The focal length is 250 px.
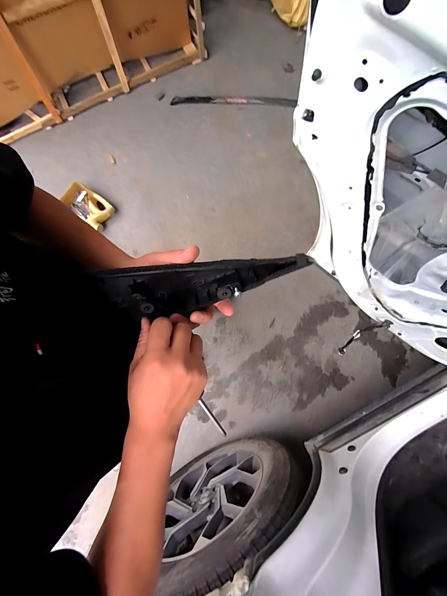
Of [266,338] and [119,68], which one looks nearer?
[266,338]

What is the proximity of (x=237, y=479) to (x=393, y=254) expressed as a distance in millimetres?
921

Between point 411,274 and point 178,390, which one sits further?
point 411,274

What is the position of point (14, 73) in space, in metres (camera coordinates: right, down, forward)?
(-1.162, -1.244, 1.320)

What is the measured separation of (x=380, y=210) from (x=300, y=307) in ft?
2.90

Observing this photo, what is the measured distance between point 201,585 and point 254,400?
76.4 cm

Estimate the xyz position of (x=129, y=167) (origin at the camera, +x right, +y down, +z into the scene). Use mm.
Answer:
(-602, -822, 1544)

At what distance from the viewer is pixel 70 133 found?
1.61 m

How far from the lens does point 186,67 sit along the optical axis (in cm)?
171.7

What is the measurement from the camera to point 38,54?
1.38 m

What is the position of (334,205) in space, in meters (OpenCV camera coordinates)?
(0.270, -0.226, 0.627)

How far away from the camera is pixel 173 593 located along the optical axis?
0.59 m

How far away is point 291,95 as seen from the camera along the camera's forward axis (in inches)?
64.77

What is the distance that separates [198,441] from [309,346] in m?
0.76

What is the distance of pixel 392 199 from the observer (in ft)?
2.00

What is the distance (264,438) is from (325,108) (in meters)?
1.15

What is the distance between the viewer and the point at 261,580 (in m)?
0.51

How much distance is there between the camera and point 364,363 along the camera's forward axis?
135.9 cm

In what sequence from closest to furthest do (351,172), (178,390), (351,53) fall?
(178,390) → (351,53) → (351,172)

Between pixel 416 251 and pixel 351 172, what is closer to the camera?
pixel 351 172

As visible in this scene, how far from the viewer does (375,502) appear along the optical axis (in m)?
0.72

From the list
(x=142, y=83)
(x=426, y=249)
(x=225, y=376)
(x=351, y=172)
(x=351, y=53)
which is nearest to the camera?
(x=351, y=53)

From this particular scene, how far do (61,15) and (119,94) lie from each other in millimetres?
447
